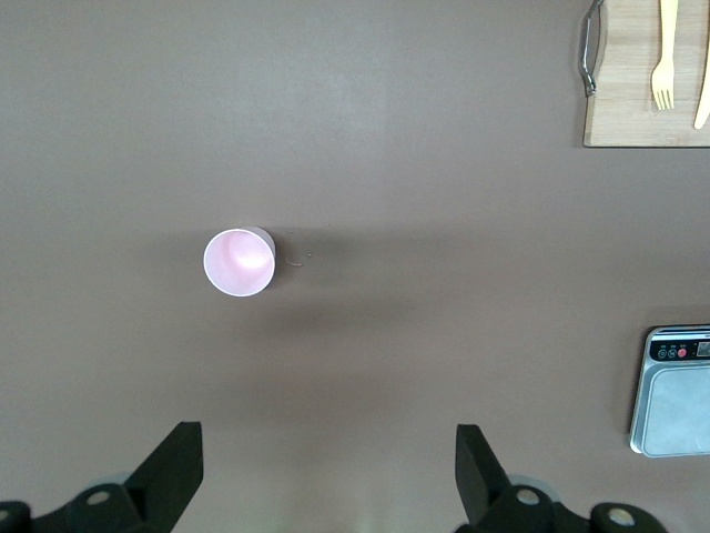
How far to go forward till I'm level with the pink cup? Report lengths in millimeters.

Around 379 millimetres to go.

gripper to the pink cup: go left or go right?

That's left.

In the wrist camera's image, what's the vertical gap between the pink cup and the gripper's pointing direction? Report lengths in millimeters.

Target offset 48 millimetres up.

